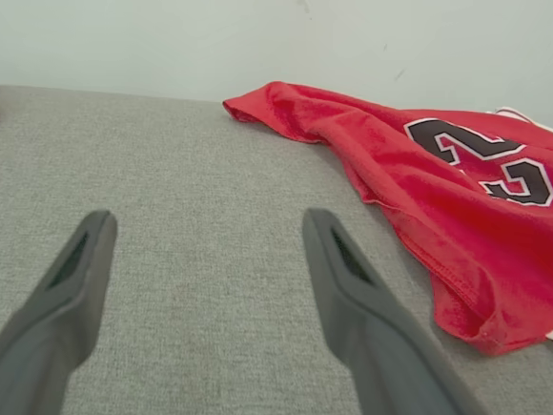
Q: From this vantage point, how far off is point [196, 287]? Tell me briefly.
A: Roughly 9.4 inches from the viewpoint.
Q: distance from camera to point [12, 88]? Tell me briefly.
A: Somewhere near 16.0 inches.
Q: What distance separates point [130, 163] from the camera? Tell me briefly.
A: Approximately 12.4 inches.
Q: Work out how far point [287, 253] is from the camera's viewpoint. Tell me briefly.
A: About 10.5 inches from the camera.
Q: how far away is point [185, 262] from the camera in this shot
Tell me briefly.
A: Its depth is about 9.8 inches.
